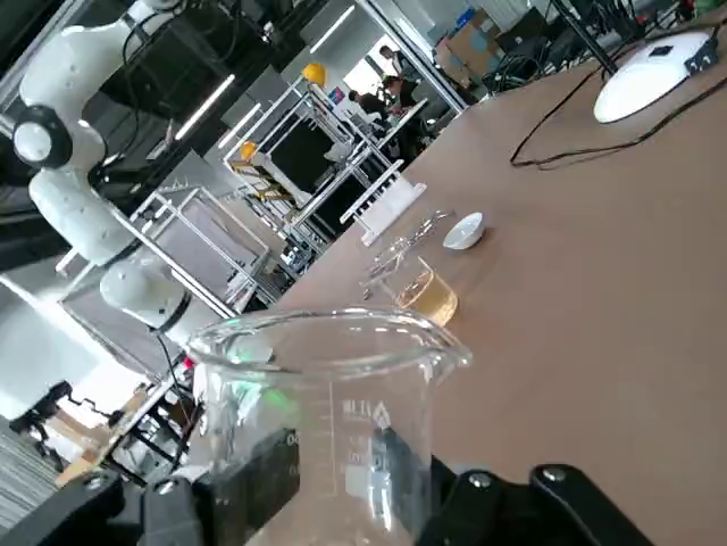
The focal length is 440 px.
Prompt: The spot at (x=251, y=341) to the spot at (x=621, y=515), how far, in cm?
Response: Around 11.3 cm.

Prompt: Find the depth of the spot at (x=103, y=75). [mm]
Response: Around 927 mm.

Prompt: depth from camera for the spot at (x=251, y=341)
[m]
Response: Around 0.150 m.

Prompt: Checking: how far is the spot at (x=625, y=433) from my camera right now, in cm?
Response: Around 25.1 cm.

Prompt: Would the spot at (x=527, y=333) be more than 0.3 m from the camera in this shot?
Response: Yes.

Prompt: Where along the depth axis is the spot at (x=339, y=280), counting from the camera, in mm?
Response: Around 1118 mm.

